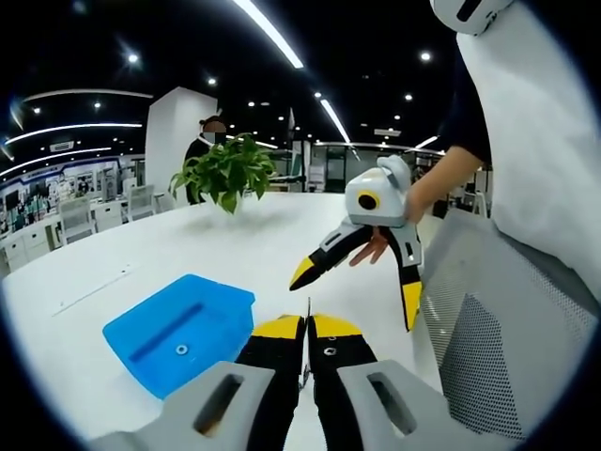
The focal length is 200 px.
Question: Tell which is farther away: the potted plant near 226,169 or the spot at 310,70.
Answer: the spot at 310,70

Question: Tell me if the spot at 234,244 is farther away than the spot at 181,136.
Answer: no

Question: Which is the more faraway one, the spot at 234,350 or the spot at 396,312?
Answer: the spot at 396,312

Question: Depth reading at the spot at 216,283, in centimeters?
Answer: 23.6 centimetres

